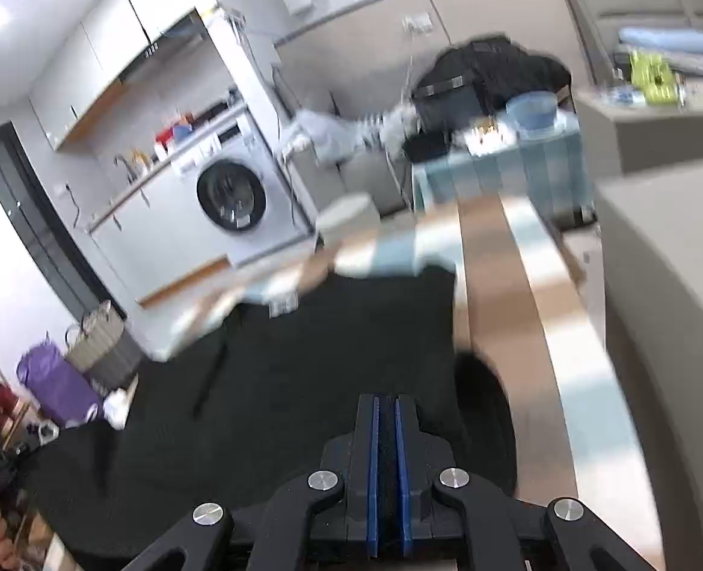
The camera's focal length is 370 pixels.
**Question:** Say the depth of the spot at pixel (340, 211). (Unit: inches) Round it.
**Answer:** Approx. 72 inches.

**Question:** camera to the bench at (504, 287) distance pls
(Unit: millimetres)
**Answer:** Approx. 349 millimetres.

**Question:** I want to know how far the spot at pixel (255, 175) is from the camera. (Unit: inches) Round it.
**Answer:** Approx. 83 inches.

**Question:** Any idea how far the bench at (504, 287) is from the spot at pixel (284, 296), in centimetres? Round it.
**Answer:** Approx. 34 centimetres.

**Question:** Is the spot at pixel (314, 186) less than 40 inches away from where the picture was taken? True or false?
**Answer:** False.

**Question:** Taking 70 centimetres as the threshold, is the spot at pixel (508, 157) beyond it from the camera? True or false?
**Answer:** True.

